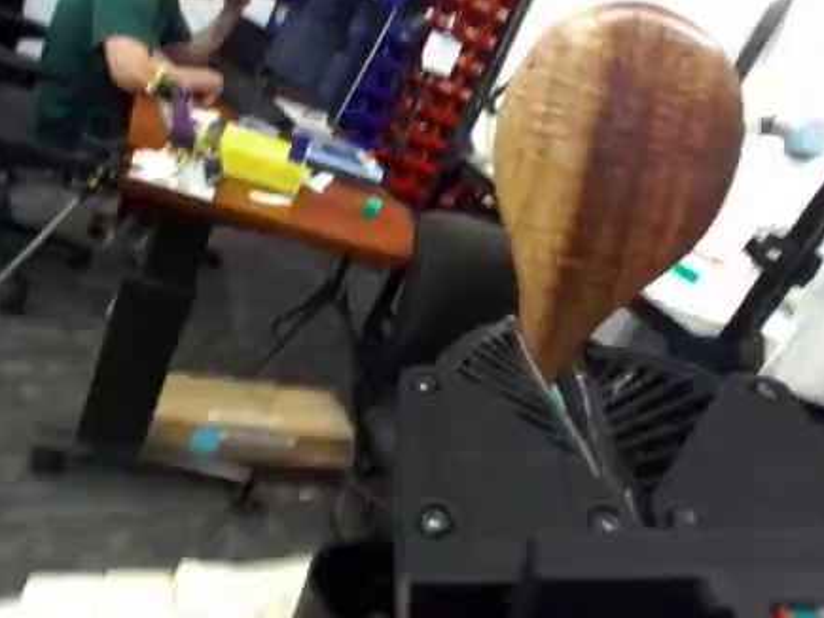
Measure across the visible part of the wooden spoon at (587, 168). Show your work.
Physical span ≈ 6.1 cm
Edge pixels: (507, 87), (678, 259)
Span in pixels = √((678 - 507)² + (259 - 87)²) = 243 px
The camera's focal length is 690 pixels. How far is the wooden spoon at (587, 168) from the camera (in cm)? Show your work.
Depth = focal length · physical span / span in pixels = 690 · 6.1 / 243 = 17.3 cm
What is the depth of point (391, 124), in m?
3.74
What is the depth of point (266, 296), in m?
2.76
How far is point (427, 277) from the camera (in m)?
1.33
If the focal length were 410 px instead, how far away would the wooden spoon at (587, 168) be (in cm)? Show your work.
Depth = focal length · physical span / span in pixels = 410 · 6.1 / 243 = 10.3 cm
